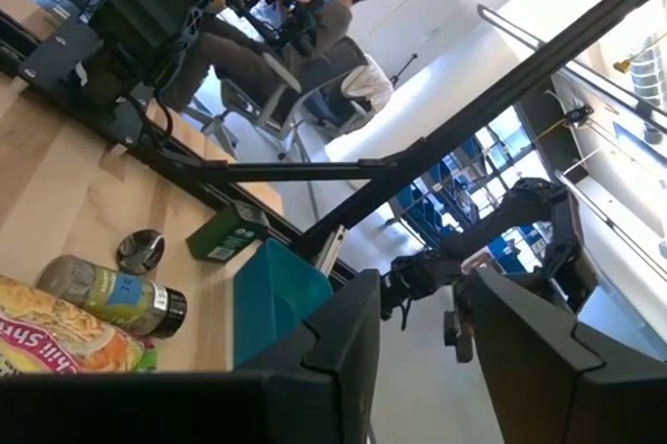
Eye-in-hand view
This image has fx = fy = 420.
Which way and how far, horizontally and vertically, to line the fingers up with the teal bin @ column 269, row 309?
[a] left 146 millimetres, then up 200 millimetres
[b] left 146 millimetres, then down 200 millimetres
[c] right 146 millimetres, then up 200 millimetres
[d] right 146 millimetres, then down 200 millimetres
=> b
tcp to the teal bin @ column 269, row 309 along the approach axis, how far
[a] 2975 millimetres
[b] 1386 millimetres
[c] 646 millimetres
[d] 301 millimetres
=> d
